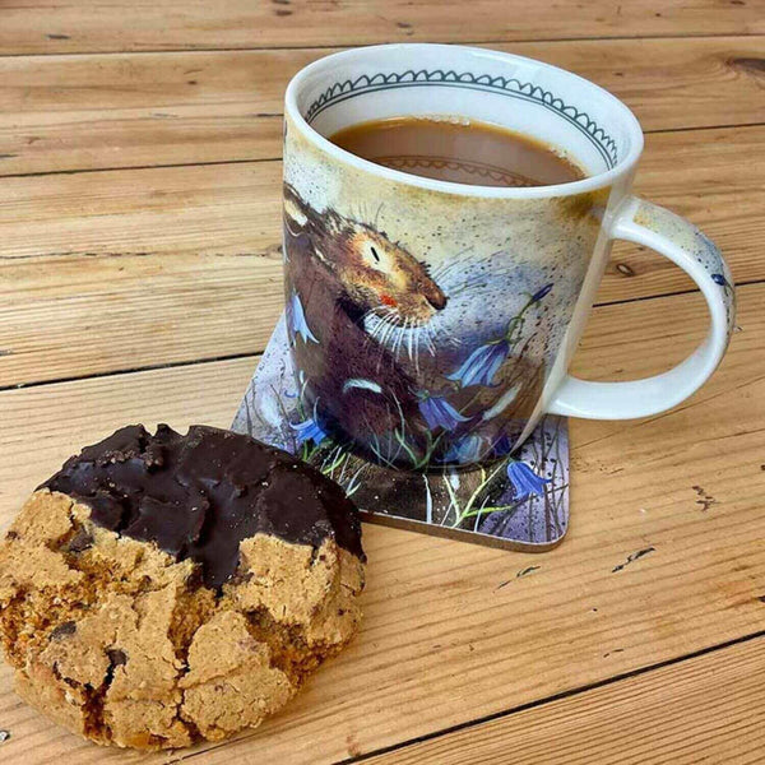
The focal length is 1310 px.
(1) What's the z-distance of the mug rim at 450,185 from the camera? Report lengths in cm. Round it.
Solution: About 28 centimeters from the camera.
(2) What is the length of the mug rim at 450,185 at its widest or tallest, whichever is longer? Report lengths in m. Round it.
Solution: It measures roughly 0.08 meters.
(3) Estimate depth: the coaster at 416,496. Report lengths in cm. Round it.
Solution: Somewhere near 34 centimeters.
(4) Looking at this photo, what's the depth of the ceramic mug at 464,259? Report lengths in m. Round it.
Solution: The camera is 0.29 meters from the ceramic mug at 464,259.
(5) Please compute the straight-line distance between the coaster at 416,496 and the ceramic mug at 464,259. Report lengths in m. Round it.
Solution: Estimated: 0.07 meters.
